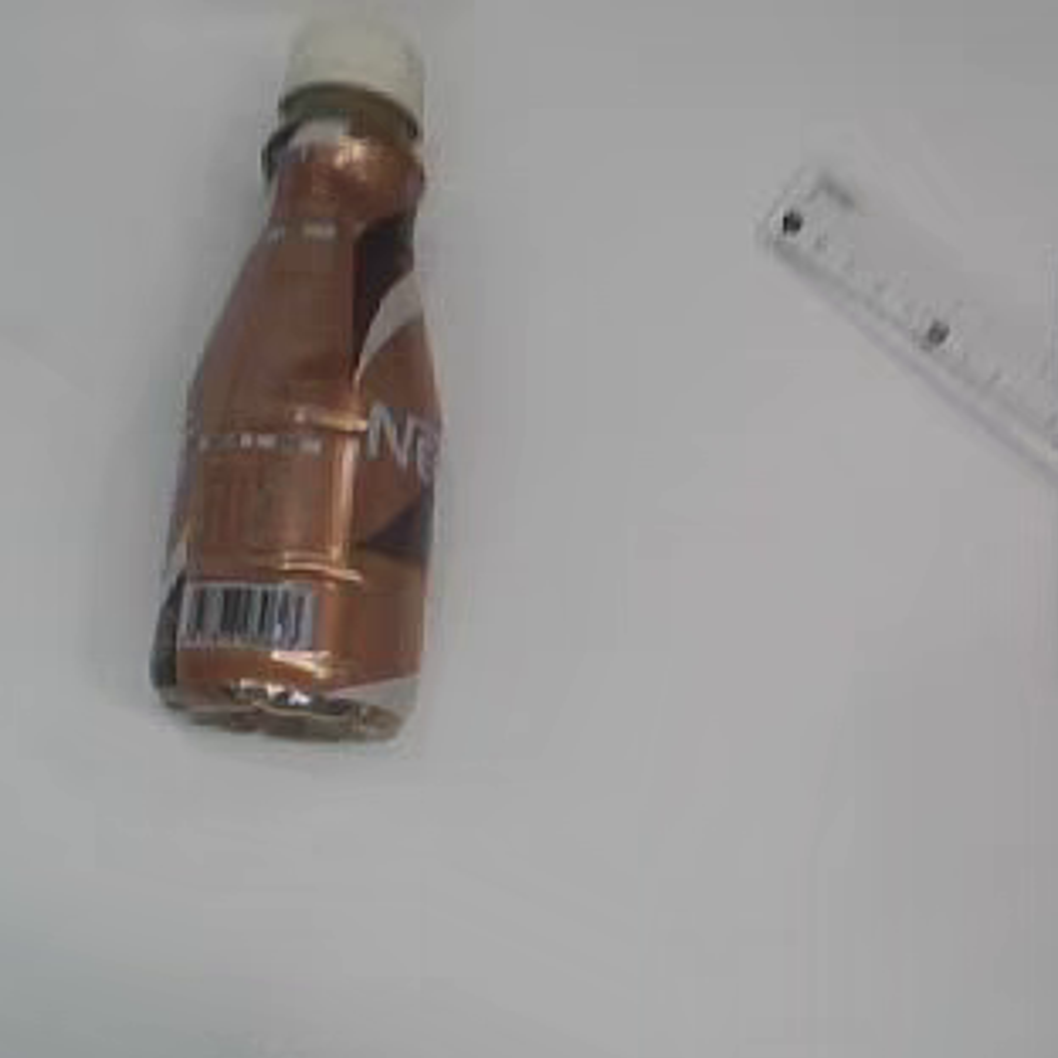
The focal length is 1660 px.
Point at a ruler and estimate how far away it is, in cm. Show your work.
Pixel: (883, 272)
Edges: (976, 420), (1036, 342)
Size in the image = sqrt((1036 - 976)^2 + (420 - 342)^2) = 98 px
Real size ≈ 2.8 cm
Distance = focal length * real size / size in the image = 1660 * 2.8 / 98 = 47.4 cm
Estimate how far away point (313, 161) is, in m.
0.38
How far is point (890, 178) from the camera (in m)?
0.46
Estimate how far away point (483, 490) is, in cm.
42.2
